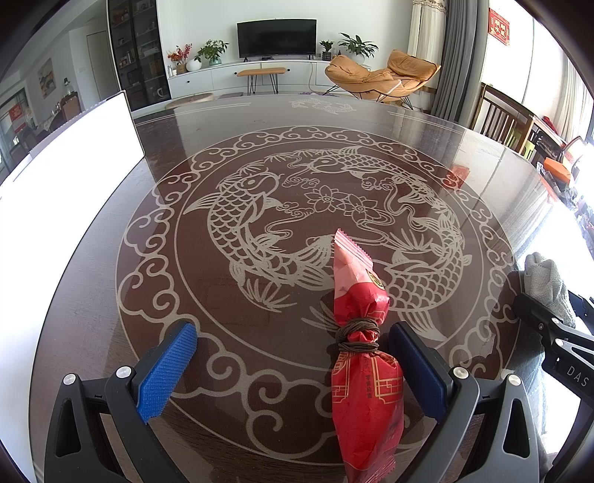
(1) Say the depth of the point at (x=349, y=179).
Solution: 190 millimetres.
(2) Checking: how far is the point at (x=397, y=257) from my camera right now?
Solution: 140 millimetres.
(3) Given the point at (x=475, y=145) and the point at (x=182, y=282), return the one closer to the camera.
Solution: The point at (x=182, y=282).
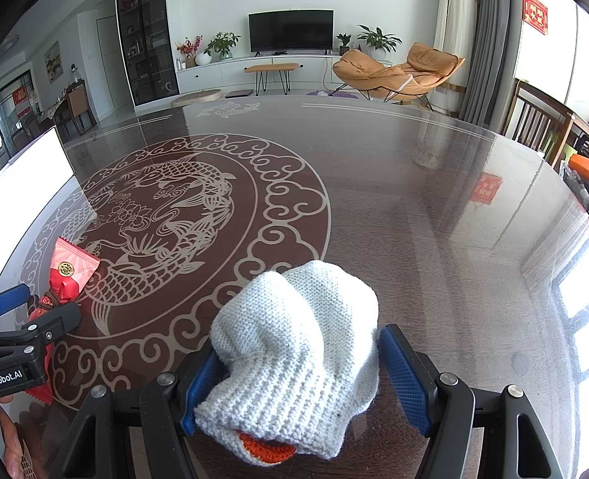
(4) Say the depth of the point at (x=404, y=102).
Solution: 1801 millimetres.
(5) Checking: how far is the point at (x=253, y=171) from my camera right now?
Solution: 229 millimetres.
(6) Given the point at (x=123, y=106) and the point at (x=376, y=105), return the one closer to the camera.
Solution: The point at (x=376, y=105).
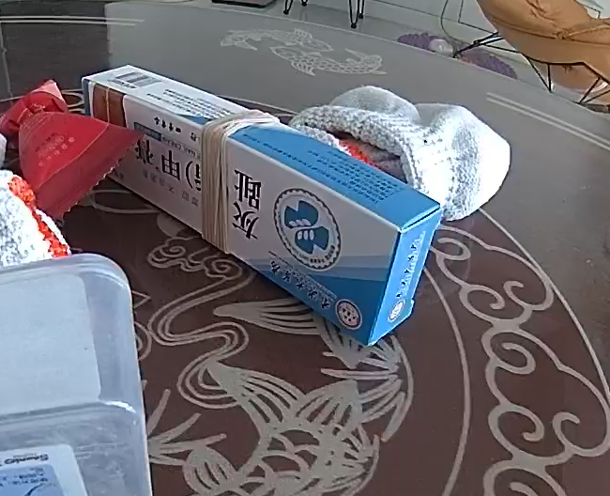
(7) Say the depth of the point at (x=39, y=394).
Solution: 72 millimetres.
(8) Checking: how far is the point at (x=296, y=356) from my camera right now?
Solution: 157 millimetres.
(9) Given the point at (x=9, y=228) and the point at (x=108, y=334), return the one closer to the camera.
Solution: The point at (x=108, y=334).
